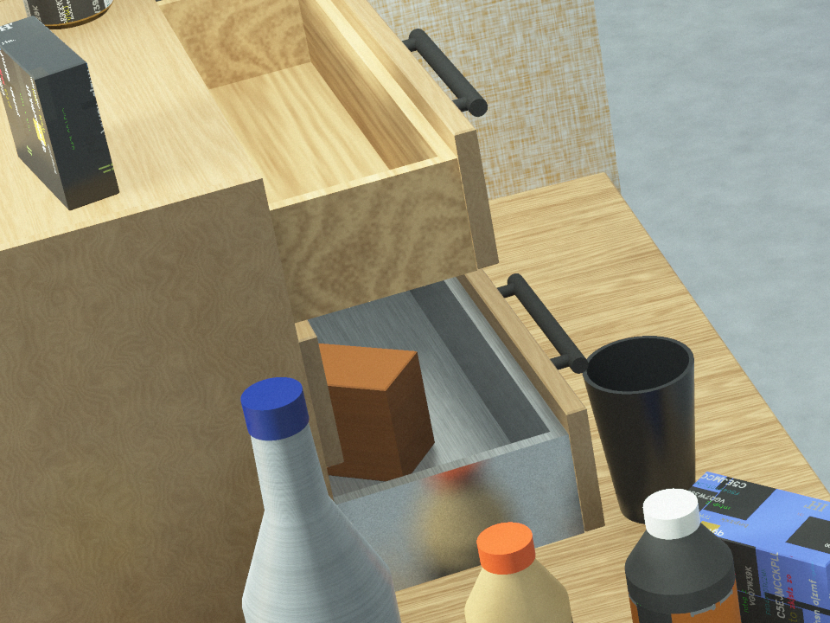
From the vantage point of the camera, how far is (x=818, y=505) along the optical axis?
138.6cm

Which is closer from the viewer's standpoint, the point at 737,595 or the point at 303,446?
the point at 303,446

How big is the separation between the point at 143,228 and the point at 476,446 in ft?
1.11

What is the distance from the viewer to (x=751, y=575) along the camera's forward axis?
137.4 cm

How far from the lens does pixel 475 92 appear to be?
135.4 centimetres

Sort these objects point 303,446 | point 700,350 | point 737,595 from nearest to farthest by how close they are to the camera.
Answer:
1. point 303,446
2. point 737,595
3. point 700,350

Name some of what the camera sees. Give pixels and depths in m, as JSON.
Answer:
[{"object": "bottle", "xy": [680, 566], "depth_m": 1.305}]

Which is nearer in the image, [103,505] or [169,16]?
[103,505]

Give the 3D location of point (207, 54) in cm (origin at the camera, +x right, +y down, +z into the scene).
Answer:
(-13.2, -16.4, 152.9)

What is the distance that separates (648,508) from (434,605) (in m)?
0.22

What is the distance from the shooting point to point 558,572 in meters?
1.50

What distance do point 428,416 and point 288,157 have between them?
7.00 inches

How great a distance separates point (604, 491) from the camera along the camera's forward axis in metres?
1.57

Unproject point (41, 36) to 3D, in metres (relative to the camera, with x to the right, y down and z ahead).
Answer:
(-0.189, -0.139, 1.213)

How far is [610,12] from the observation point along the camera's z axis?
439.0cm

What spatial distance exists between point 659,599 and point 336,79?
0.39 metres

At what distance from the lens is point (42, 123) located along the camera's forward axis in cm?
118.2

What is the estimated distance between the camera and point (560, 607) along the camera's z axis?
129.1cm
